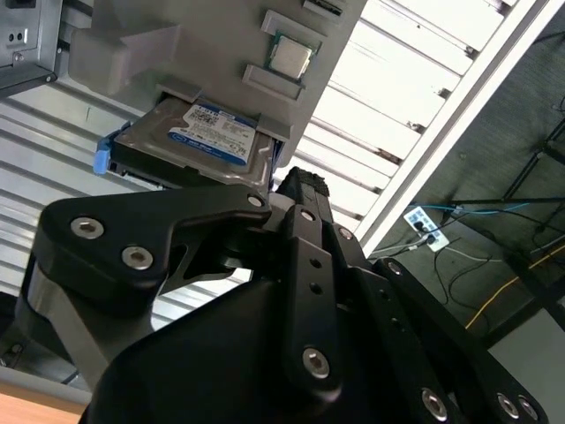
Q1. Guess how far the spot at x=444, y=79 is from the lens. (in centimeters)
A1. 33.4 cm

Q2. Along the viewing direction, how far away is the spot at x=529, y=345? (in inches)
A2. 60.7 in

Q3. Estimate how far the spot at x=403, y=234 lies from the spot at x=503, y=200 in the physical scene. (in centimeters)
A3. 38.4 cm

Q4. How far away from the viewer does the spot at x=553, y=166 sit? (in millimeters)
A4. 1237 mm

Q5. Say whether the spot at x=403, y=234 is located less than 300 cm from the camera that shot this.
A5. yes

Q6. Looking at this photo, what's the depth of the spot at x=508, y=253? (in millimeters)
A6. 1407 mm

